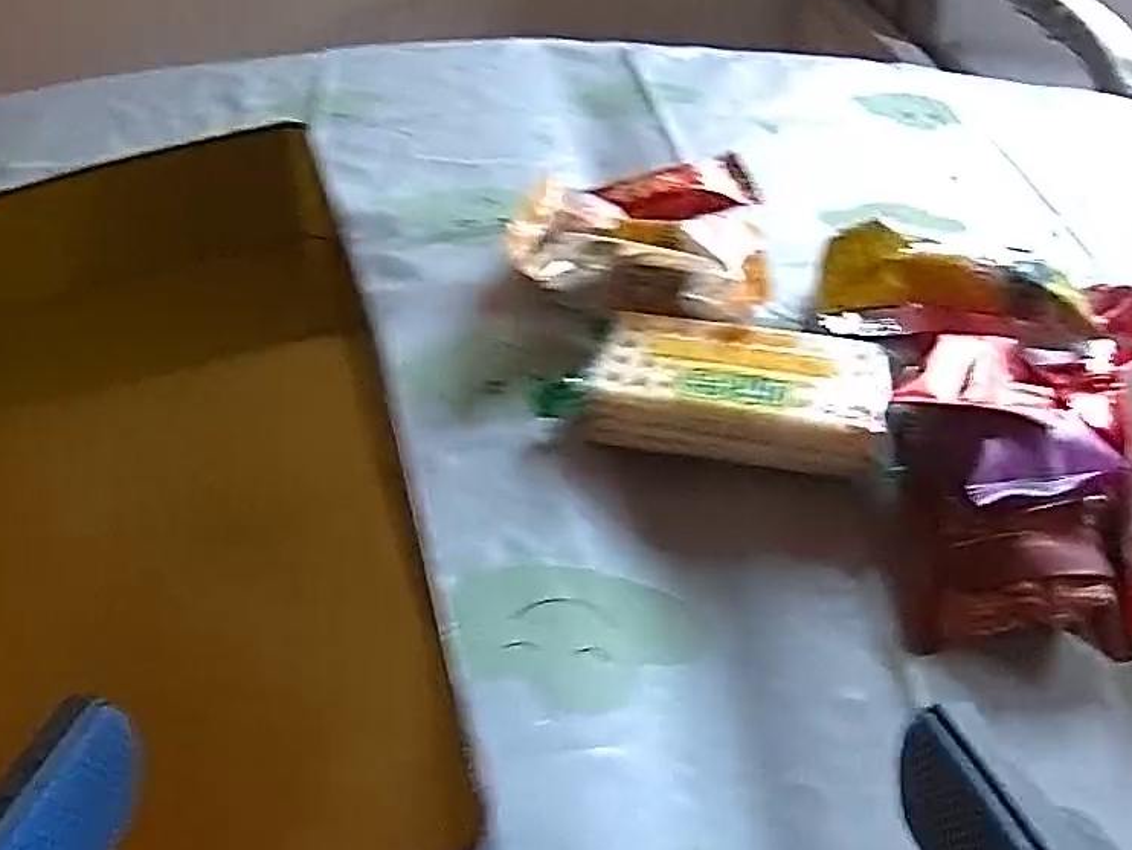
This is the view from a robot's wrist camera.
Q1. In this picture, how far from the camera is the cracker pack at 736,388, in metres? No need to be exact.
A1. around 0.27m

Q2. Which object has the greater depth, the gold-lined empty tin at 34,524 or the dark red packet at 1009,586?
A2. the gold-lined empty tin

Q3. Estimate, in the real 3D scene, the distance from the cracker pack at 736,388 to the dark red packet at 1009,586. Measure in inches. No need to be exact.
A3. around 4in

